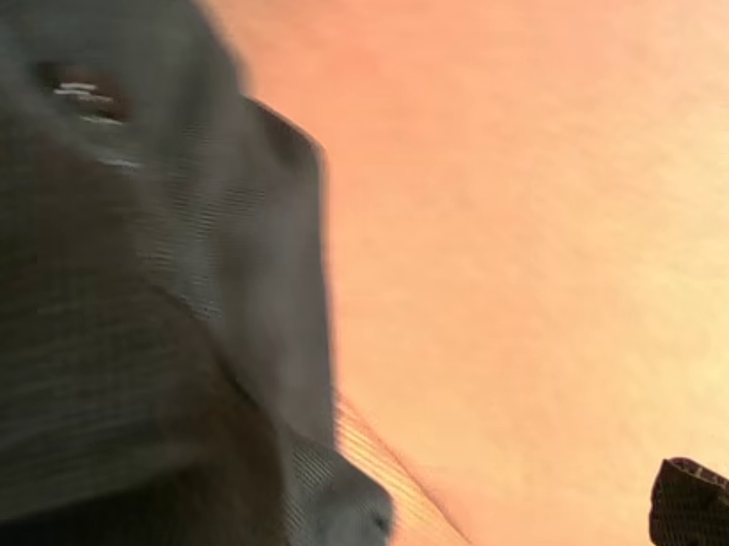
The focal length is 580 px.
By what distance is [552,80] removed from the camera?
238 millimetres

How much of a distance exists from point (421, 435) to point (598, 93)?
47.0 cm

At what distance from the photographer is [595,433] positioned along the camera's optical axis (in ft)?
1.706

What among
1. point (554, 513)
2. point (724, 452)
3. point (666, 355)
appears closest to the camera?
point (666, 355)

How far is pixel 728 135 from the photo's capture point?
23.7cm

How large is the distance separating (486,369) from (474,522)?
0.545 metres

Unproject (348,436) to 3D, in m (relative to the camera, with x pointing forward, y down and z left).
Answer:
(0.597, 0.170, 0.016)

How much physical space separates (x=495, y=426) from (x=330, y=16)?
17.10 inches

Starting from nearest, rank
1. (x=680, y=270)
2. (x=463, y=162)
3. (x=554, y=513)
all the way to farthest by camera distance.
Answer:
1. (x=463, y=162)
2. (x=680, y=270)
3. (x=554, y=513)

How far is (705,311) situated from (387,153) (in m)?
0.213

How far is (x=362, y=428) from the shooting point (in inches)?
24.75

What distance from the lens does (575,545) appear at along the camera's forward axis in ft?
2.918

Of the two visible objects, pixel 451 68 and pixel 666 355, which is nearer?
pixel 451 68

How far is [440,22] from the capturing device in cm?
22.9

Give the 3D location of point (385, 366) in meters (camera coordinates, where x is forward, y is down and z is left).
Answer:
(0.507, 0.082, -0.019)

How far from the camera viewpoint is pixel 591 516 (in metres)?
0.742

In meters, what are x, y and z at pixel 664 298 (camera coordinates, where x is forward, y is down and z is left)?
(0.336, 0.015, -0.178)

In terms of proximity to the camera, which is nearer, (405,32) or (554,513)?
(405,32)

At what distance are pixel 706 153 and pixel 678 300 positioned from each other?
117 millimetres

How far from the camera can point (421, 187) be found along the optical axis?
31.0 centimetres

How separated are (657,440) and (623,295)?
230 millimetres

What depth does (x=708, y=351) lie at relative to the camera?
36.9cm

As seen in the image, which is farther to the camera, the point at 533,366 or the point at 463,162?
the point at 533,366
